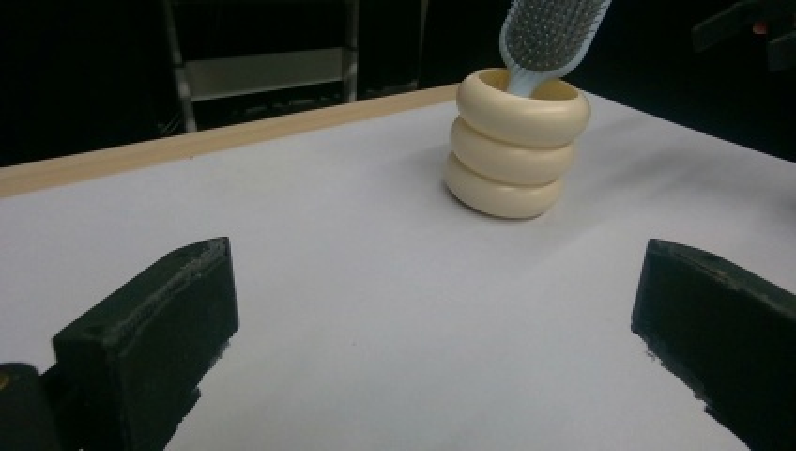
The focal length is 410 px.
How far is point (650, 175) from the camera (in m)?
0.440
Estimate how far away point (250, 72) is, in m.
1.645
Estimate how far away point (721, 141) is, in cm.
54.2
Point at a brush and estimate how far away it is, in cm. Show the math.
Pixel: (549, 31)
Endpoints: (500, 48), (586, 48)
Size in the image = 586 - 500 = 86 px
Real size: about 6.6 cm
Depth = focal length * real size / size in the image = 410 * 6.6 / 86 = 31.5 cm
